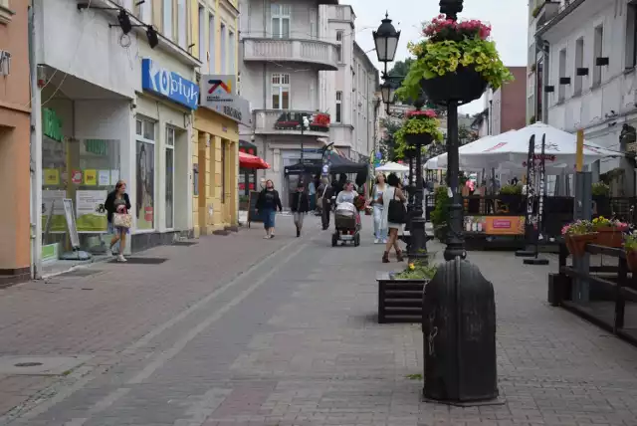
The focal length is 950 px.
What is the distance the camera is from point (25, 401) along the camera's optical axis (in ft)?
23.0

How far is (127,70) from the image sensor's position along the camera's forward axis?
19703 mm

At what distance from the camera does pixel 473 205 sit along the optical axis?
22.6m

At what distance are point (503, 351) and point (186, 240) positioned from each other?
1710cm

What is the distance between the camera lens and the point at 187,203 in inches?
1006

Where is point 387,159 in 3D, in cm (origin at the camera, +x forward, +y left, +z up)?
(7644, -555, 427)

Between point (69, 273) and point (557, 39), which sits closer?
point (69, 273)

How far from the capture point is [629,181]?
24281 mm

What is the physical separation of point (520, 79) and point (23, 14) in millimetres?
49543

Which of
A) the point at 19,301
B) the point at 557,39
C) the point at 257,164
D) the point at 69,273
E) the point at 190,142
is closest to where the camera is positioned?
the point at 19,301

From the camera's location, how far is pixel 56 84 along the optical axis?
17.1 meters

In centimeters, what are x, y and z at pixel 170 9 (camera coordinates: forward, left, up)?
(2362, 367, 505)

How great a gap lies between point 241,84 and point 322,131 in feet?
17.0

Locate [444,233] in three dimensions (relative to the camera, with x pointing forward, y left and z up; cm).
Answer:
(2427, -321, -52)

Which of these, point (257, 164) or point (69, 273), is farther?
point (257, 164)

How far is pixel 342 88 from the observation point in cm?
6162

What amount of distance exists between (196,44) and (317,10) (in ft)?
80.3

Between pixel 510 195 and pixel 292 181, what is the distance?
28.7m

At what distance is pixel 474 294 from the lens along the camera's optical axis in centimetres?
652

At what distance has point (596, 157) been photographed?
21234 mm

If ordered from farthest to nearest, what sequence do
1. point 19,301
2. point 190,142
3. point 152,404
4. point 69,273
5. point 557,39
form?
point 557,39
point 190,142
point 69,273
point 19,301
point 152,404

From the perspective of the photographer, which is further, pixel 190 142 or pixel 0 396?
pixel 190 142

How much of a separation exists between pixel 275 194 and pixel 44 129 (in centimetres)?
1070
